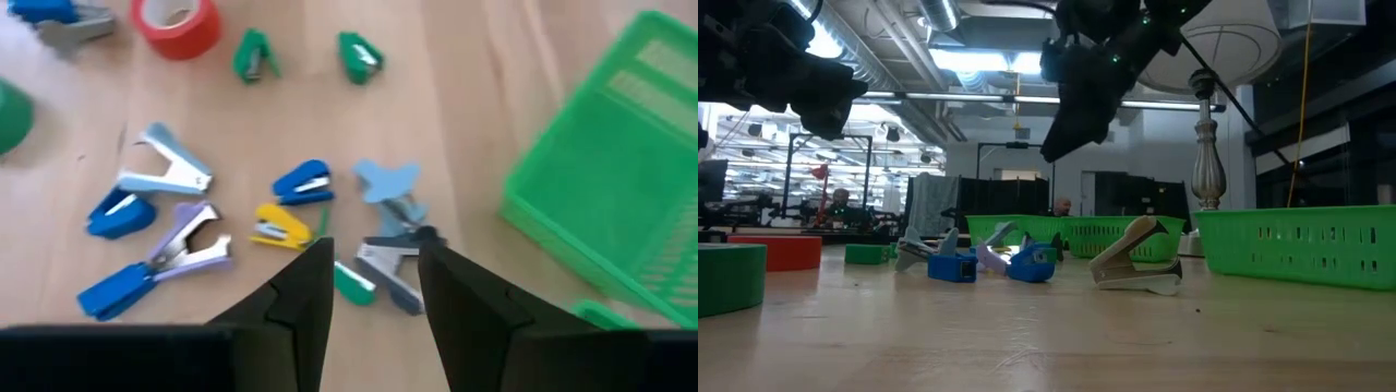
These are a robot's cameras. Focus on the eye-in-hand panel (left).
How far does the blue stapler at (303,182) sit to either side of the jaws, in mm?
left by 40 millimetres
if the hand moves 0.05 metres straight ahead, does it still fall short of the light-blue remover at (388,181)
yep
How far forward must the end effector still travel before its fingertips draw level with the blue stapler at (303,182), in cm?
12 centimetres
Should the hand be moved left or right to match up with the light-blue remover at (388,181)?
right
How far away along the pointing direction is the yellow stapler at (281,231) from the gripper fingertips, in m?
0.11 metres
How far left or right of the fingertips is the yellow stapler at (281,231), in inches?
left by 2 inches
